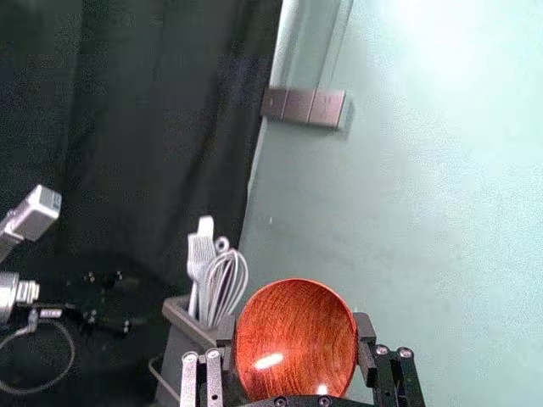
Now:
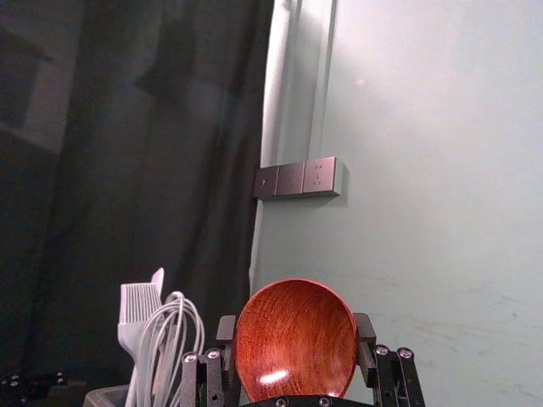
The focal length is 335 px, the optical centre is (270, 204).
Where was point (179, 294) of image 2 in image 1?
[225, 242]
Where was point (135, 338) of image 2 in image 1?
[199, 273]
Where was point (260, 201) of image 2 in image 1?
[264, 119]
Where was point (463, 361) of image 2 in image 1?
[411, 283]
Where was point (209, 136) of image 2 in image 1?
[223, 48]
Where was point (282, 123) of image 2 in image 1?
[298, 41]
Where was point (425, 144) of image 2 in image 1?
[430, 99]
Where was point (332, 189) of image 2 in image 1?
[336, 125]
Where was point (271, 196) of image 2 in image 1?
[276, 119]
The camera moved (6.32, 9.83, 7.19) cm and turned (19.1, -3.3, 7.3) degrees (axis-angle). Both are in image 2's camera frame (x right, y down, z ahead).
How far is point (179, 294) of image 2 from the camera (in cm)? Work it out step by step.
In image 1: (225, 242)
Lens distortion: small
With the camera's turn undone = (225, 242) rotated by (-19.1, 3.3, -7.3) degrees = (254, 368)
Shift in x = 254 - 179 = 75 px
Pixels from centre = 254 - 270 = -16 px
Depth = (focal length * move right - pixels from centre * move ahead) / shift = (335 * 6.32 - (-16) * 7.19) / 75 = (2117.2 - (-115.04)) / 75 = 2232.24 / 75 = 29.8 cm
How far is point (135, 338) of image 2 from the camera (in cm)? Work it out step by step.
In image 1: (199, 273)
Lens distortion: small
With the camera's turn undone = (199, 273) rotated by (-19.1, 3.3, -7.3) degrees = (229, 410)
Shift in x = 229 - 135 = 94 px
Pixels from centre = 229 - 270 = -41 px
Depth = (focal length * move right - pixels from centre * move ahead) / shift = (335 * 6.32 - (-41) * 7.19) / 94 = (2117.2 - (-294.79)) / 94 = 2411.99 / 94 = 25.7 cm
